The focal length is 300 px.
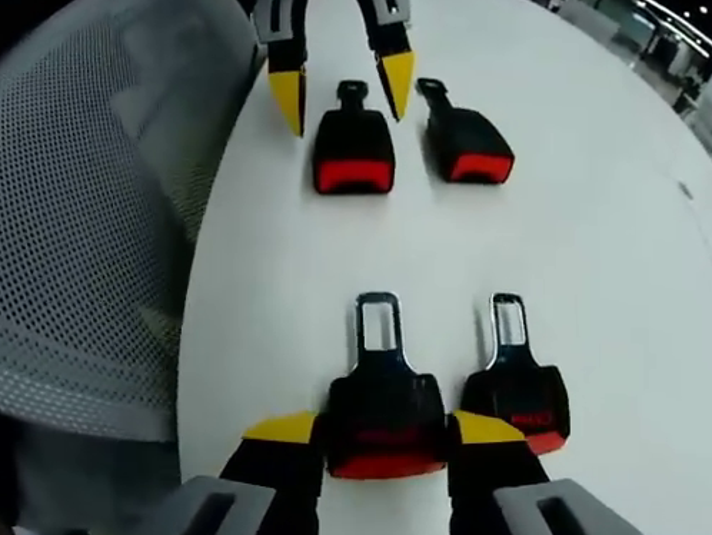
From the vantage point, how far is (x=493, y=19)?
49.2cm

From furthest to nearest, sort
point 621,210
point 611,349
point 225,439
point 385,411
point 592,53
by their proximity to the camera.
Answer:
point 592,53 > point 621,210 > point 611,349 > point 225,439 > point 385,411

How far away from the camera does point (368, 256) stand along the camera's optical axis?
0.179 metres

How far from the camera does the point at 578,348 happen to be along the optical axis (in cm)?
15.2

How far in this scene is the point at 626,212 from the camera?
210 mm

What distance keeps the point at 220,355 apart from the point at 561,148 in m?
0.346

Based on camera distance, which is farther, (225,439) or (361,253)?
(361,253)

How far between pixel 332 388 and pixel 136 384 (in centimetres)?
11.7

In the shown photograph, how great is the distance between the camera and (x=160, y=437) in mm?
126

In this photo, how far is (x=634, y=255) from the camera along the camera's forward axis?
0.612 ft

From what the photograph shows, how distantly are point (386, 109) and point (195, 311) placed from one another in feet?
0.741

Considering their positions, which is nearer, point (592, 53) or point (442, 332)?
point (442, 332)

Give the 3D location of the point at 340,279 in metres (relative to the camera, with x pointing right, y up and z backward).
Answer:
(-0.009, -0.007, -0.172)

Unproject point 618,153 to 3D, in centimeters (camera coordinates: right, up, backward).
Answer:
(33.2, 14.7, -25.7)

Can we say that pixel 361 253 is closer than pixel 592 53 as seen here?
Yes

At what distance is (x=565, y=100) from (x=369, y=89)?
287 millimetres

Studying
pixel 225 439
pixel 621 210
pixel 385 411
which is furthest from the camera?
pixel 621 210

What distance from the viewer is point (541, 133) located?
0.251 m

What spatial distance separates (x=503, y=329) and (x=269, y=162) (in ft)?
0.651

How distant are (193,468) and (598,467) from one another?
0.242 meters

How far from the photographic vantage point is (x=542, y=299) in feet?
0.550

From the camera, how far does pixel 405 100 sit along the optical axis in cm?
18.3

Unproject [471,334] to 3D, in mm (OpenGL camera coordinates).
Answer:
(64, -37, -158)
